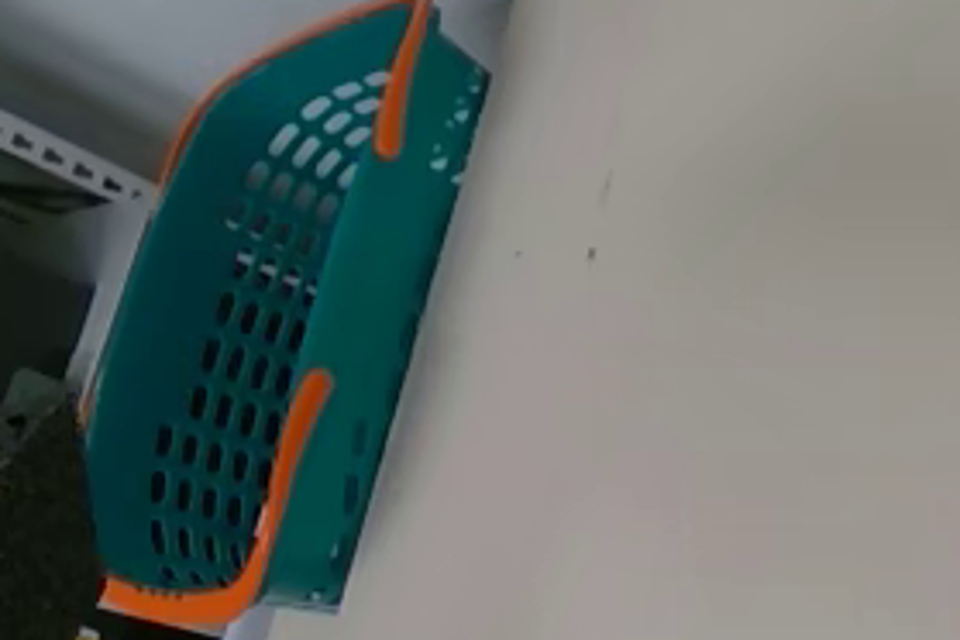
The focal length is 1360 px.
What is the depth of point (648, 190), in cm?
65.2
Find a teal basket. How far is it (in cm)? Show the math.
Location: (256, 359)
Edges: (180, 625), (355, 13)
Size in pixels = sqrt((355 - 180)^2 + (625 - 13)^2) = 637 px
Actual size: about 39.6 cm
Depth = focal length * actual size / size in pixels = 1360 * 39.6 / 637 = 84.5 cm
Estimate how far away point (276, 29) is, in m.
1.163
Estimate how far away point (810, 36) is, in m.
0.605
